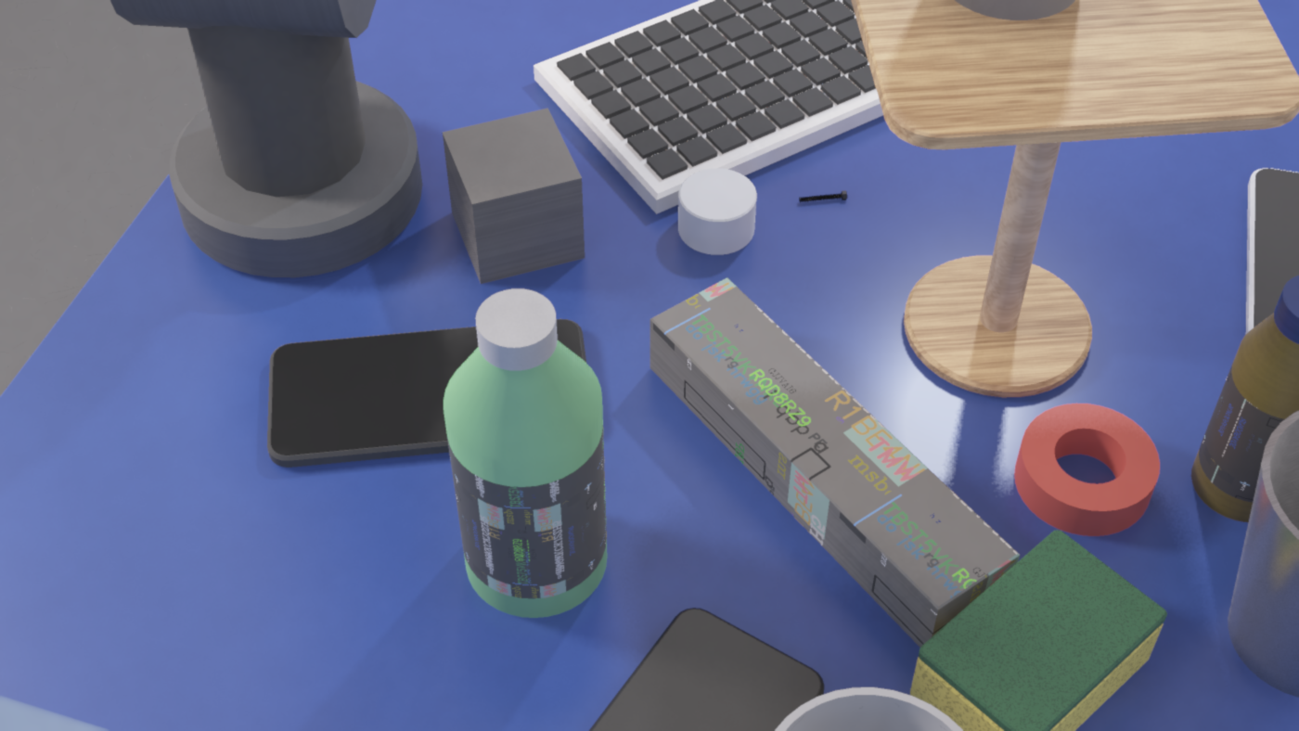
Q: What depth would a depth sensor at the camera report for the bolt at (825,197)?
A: About 35.6in
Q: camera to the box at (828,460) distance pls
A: About 29.4in
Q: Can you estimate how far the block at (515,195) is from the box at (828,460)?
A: About 8.2in
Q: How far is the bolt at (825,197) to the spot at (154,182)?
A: About 61.8in
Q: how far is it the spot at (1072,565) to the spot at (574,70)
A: About 16.1in
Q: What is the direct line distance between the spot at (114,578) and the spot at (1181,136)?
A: About 23.8in
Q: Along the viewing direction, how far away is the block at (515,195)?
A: About 32.7in
